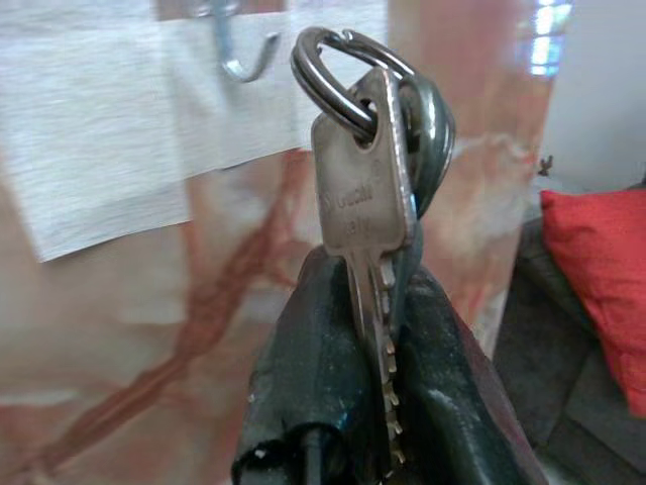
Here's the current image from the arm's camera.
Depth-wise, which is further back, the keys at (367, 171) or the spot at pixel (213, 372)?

spot at pixel (213, 372)

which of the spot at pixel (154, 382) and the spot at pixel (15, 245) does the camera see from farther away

spot at pixel (154, 382)

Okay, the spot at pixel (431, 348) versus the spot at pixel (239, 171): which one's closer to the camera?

spot at pixel (431, 348)

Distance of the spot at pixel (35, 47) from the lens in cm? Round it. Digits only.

8

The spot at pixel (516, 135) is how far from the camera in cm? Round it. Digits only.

18

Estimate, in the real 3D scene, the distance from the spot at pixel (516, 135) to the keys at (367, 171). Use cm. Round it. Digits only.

14

